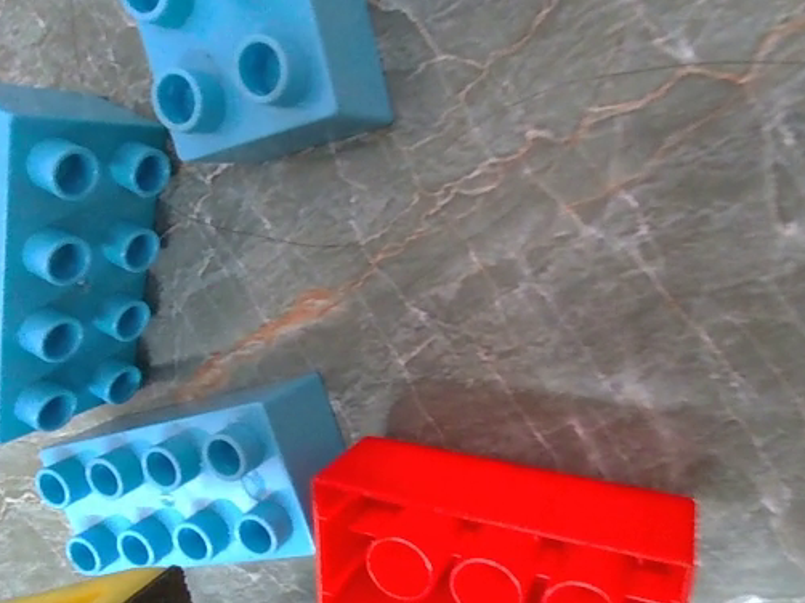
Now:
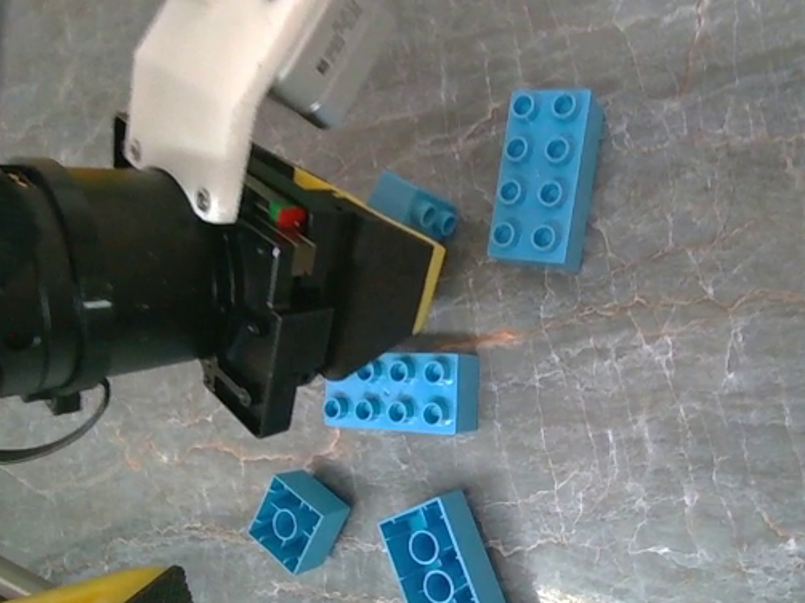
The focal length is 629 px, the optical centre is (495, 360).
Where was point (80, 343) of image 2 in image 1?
moved
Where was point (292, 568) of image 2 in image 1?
out of view
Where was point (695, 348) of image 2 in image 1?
[692, 198]
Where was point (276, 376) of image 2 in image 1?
moved
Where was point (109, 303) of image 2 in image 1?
out of view
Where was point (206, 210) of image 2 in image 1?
out of view
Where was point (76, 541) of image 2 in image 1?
out of view
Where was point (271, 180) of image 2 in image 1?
moved
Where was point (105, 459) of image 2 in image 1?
out of view
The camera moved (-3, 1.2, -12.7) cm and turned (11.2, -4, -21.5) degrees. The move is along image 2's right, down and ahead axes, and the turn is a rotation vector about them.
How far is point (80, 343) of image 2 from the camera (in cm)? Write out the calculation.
In image 1: it moved, so can't triangulate
Depth ≈ 14.9 cm
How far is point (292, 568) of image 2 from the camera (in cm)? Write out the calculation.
In image 1: out of view, so can't triangulate
Depth ≈ 27.1 cm
